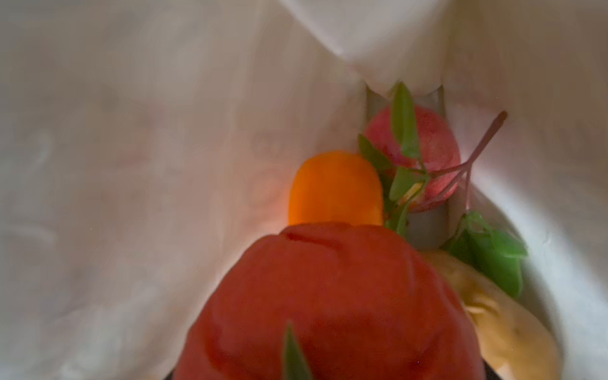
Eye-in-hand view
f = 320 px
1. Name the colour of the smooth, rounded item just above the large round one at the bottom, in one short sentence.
It is orange.
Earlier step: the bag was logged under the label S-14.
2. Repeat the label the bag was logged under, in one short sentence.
The bag was logged under the label S-14.
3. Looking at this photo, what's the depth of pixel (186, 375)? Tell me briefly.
About 74 mm.
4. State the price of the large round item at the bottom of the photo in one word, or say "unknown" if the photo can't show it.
Unknown
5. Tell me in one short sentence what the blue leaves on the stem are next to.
The leaves on the stem are green, not blue, and they are next to a pinkish-red round item.
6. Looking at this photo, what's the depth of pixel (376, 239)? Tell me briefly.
Looks like 83 mm.
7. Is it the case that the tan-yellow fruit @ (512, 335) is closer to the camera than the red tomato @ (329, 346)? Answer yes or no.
No
